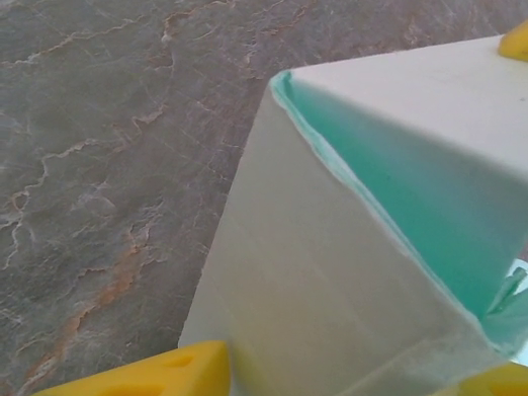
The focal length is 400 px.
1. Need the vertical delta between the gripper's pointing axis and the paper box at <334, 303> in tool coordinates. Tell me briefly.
Approximately 1.4 inches up.
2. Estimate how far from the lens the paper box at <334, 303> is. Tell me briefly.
Approximately 2.2 inches.
